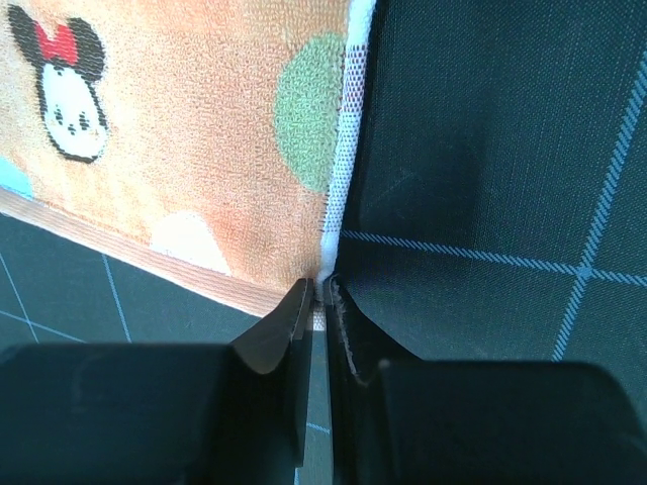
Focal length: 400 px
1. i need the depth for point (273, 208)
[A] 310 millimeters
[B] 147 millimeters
B
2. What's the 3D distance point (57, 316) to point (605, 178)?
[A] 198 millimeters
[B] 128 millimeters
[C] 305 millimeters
C
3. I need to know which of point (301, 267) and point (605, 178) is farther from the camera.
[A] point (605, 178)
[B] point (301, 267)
B
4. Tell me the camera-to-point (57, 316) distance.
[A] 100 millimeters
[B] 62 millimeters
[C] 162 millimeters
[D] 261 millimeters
D
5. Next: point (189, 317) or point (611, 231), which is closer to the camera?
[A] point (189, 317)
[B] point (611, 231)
B
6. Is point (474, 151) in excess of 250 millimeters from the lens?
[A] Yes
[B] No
B
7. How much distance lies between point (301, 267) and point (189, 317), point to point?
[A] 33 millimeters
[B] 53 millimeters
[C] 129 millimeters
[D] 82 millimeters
D
